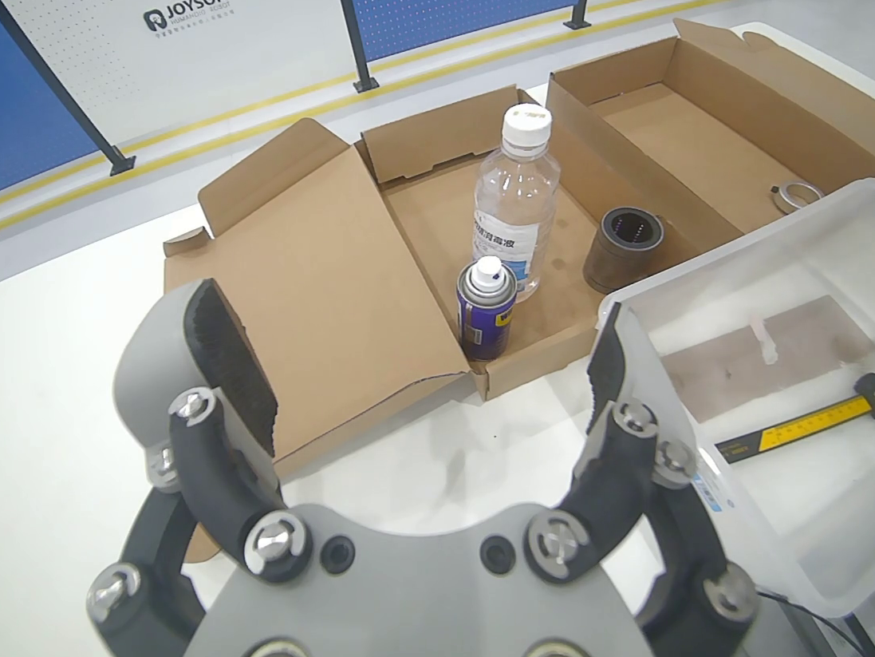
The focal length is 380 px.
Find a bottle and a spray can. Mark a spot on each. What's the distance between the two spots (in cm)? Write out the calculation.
Bottle: at (518, 179), depth: about 26.3 cm
Spray can: at (486, 286), depth: about 26.5 cm
Offset across the image: about 7.8 cm
Depth offset = 26.5 - 26.3 = 0.2 cm
Straight-line distance = sqrt(offset across the image^2 + depth offset^2) = sqrt(7.8^2 + 0.2^2) = 7.8 cm
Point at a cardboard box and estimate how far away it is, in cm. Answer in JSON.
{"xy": [707, 117], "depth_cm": 49.9}
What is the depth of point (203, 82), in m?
2.00
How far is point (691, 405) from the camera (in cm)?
30.1
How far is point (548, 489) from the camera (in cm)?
28.2
